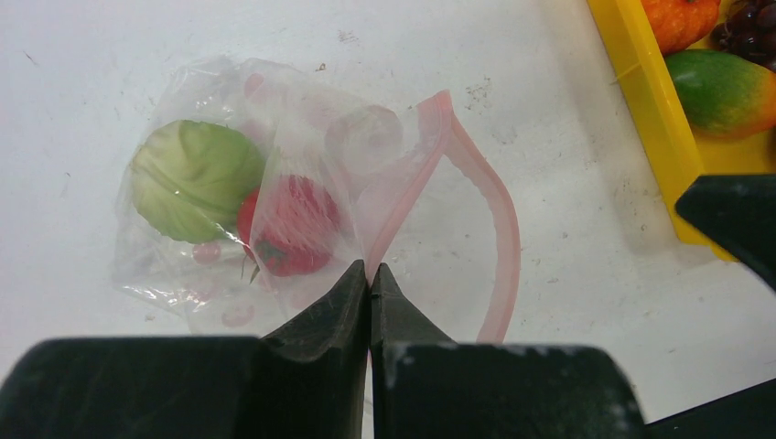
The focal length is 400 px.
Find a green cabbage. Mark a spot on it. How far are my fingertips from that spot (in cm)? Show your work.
Where the fingertips would meet: at (372, 269), depth ≈ 14.9 cm
Green cabbage: at (198, 162), depth ≈ 28.2 cm
Forward = object depth - fingertip depth = 28.2 - 14.9 = 13.3 cm
Right of the fingertips ≈ -12.9 cm
Down from the fingertips ≈ -6.1 cm
Total distance = √(forward² + right² + down²) = √(13.3² + (-12.9)² + (-6.1)²) = 19.5 cm
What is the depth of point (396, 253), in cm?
37.2
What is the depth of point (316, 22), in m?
0.381
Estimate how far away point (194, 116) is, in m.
0.371
